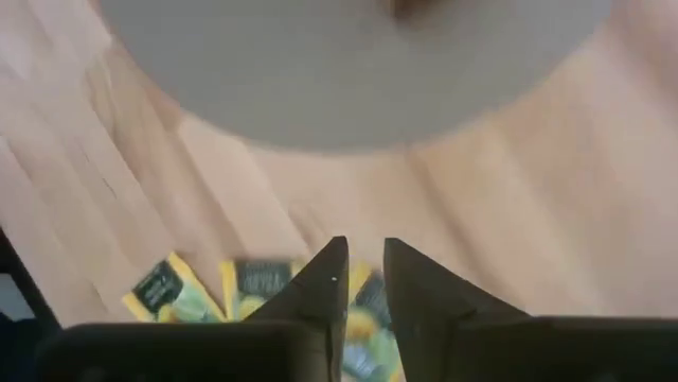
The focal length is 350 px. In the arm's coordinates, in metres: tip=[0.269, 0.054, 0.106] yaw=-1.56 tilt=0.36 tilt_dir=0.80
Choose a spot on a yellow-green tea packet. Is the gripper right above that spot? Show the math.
Yellow-green tea packet: at (167, 298)
Spot straight below the gripper: (399, 204)
Gap right in the image ≈ -0.177 m
Gap up in the image ≈ -0.080 m
Image right, in the arm's axes = (cos(yaw), sin(yaw)) = (cos(-1.56), sin(-1.56)) = (0.011, -1.000)
Image up, in the arm's axes = (-sin(yaw), cos(yaw)) = (1.000, 0.011)
Move = gap right · image right + gap up · image up = -0.177 · (0.011, -1.000) + (-0.080) · (1.000, 0.011) = (-0.082, 0.176) m
Target = tip + move = (0.269, 0.054) + (-0.082, 0.176) = (0.187, 0.230) m
Length of the move = √((-0.082)² + 0.176²) = 0.194 m
Lined up (within 0.02 m)? 0.194 ≥ 0.02, so no
